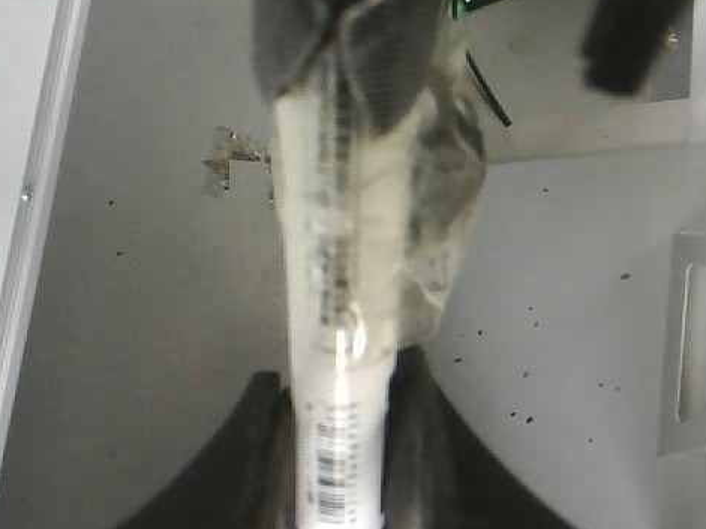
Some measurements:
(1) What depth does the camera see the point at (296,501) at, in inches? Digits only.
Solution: 4.3
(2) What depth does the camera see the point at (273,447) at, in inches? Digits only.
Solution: 3.7
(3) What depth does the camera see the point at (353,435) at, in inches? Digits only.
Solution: 4.0
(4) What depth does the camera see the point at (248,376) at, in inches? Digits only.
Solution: 40.6
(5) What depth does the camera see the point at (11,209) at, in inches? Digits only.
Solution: 12.5
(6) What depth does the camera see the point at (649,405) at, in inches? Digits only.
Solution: 19.9
